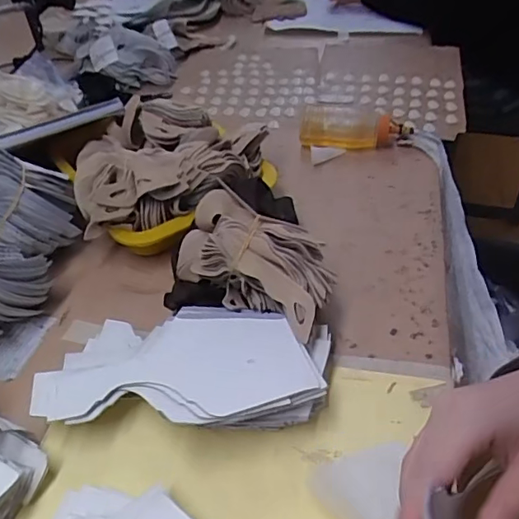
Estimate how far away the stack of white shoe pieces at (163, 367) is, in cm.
43.0
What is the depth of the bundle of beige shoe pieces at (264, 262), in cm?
47.2
